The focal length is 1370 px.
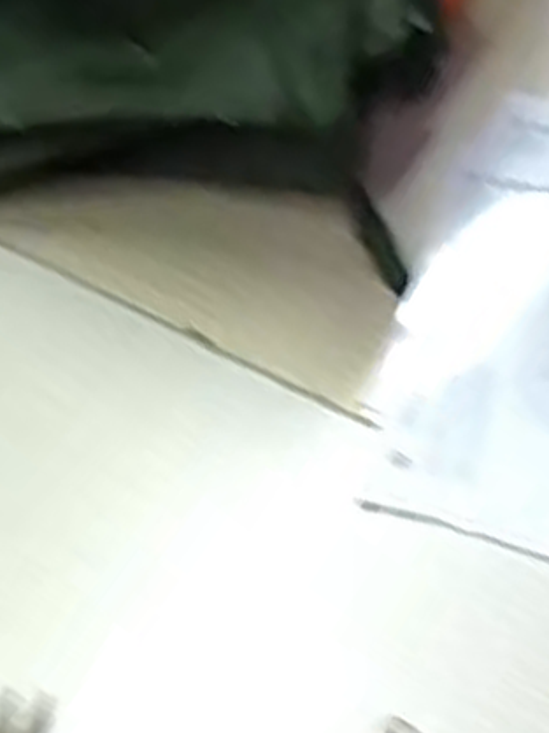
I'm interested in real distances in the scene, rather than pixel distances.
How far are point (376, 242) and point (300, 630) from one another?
20.0cm

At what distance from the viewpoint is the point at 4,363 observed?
0.618m

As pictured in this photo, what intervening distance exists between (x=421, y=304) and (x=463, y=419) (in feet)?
0.216

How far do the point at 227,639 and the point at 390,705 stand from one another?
69 mm

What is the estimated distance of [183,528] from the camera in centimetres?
56.5

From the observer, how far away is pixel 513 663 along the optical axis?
51.6 cm

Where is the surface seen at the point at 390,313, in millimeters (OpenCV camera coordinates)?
(53, -24, 620)

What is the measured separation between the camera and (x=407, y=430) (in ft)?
1.906

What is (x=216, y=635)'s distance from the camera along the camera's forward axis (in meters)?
0.534

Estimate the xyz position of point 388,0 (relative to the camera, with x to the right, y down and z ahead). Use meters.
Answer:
(0.046, -0.145, 0.549)

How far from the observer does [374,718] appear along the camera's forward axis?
509 millimetres

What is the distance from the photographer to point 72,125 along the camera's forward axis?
23.95 inches

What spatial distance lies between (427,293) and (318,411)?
8.0cm

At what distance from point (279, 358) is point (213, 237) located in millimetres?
74

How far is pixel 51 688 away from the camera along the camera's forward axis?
52.3cm

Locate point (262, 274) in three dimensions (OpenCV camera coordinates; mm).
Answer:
(-5, -42, 635)

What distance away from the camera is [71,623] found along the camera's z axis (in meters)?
0.539

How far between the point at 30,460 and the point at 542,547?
0.714 feet
